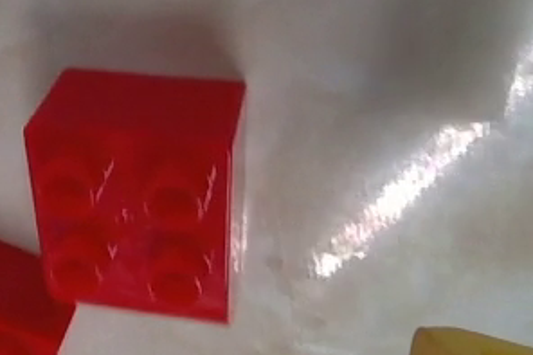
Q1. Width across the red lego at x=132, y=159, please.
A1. Roughly 31 millimetres.

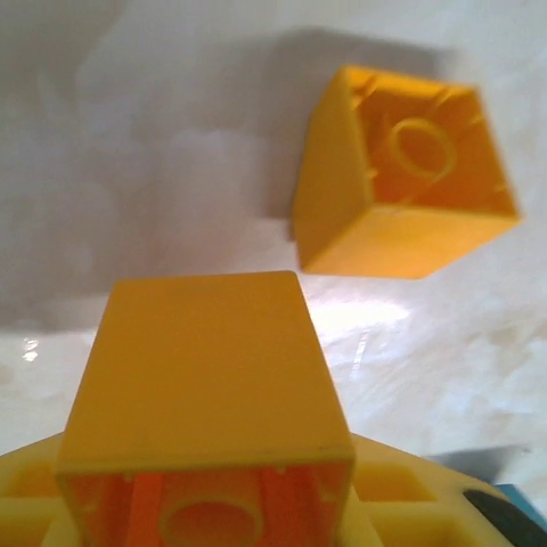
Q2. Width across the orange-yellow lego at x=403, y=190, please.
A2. Roughly 38 millimetres.

